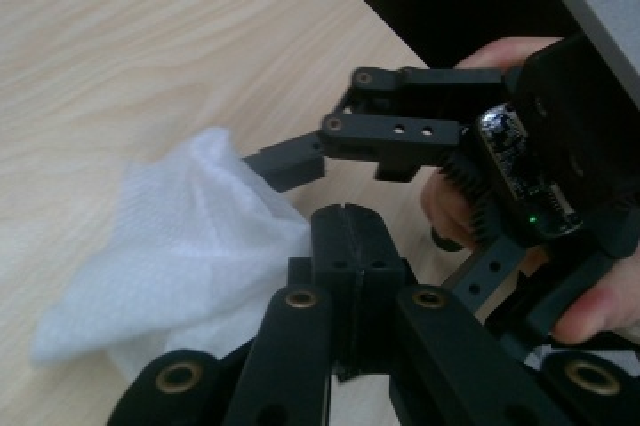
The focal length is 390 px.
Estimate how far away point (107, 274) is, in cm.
12.0
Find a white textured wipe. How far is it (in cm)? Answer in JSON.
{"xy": [171, 291], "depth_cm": 11.6}
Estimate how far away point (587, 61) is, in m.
0.11
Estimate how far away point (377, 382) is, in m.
0.19
